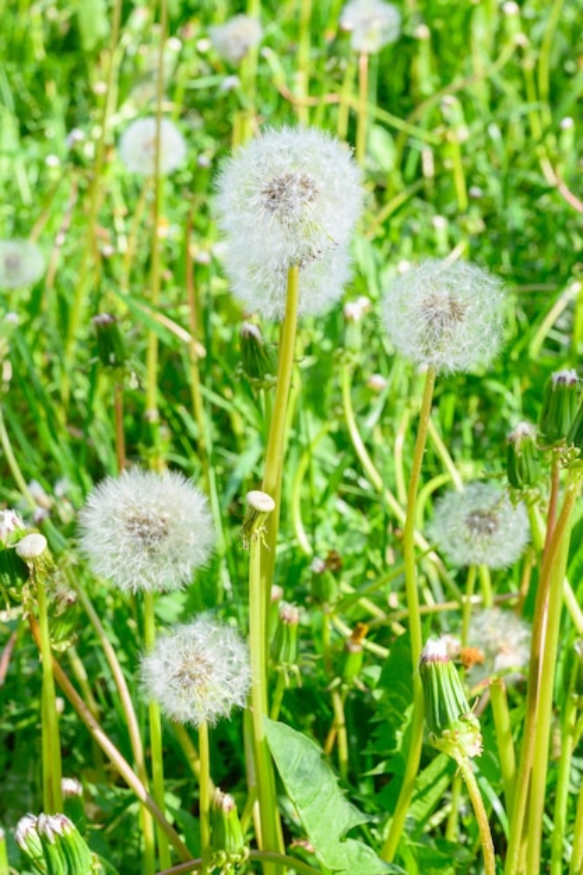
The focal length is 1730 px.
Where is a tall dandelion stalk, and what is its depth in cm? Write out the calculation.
Position in the image: (432, 343)
Endpoints: (390, 858), (449, 263)
Size in pixels = √((449 − 390)² + (858 − 263)²) = 598 px
Actual size ≈ 18.0 cm
Distance = focal length × actual size ÷ size in pixels = 1730 × 18.0 ÷ 598 = 52.1 cm
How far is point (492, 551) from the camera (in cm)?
61.4
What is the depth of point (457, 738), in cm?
47.3
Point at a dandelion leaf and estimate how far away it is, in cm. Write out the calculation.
Position in the image: (322, 804)
Endpoints: (266, 719), (364, 874)
Size in pixels = √((364 − 266)² + (874 − 719)²) = 183 px
Actual size ≈ 5.3 cm
Distance = focal length × actual size ÷ size in pixels = 1730 × 5.3 ÷ 183 = 50.1 cm
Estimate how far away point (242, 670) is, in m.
0.515
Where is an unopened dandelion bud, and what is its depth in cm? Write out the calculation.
Position in the image: (448, 705)
Endpoints: (428, 642), (463, 756)
Size in pixels = √((463 − 428)² + (756 − 642)²) = 119 px
Actual size ≈ 3.3 cm
Distance = focal length × actual size ÷ size in pixels = 1730 × 3.3 ÷ 119 = 48.0 cm
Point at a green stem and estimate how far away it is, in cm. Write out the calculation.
Position in the image: (415, 624)
Endpoints: (390, 858), (432, 368)
Size in pixels = √((432 − 390)² + (858 − 368)²) = 492 px
Actual size ≈ 14.8 cm
Distance = focal length × actual size ÷ size in pixels = 1730 × 14.8 ÷ 492 = 52.0 cm
